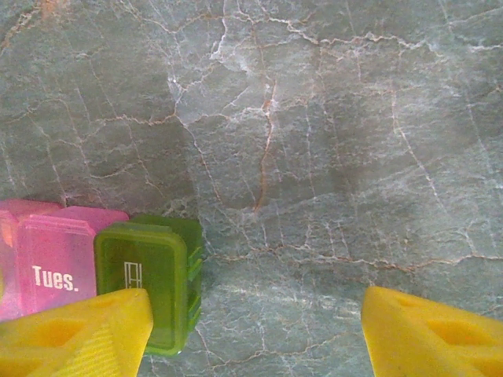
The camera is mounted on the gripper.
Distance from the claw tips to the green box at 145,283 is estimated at 3.4 centimeters.
